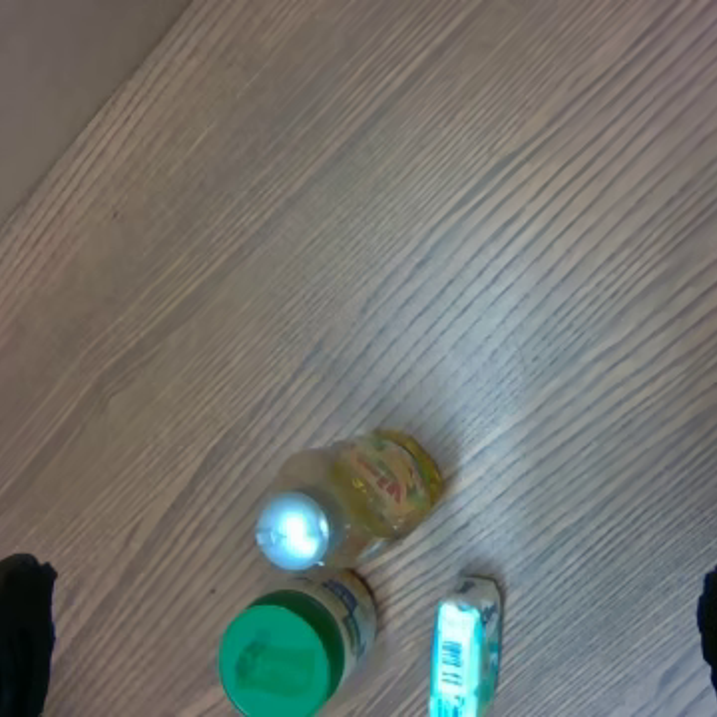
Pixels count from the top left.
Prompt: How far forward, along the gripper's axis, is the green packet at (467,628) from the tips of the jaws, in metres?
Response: The green packet at (467,628): 0.181 m.

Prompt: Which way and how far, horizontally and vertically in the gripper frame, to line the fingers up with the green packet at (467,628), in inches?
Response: Move the gripper 1.5 in to the right and 8.0 in down.

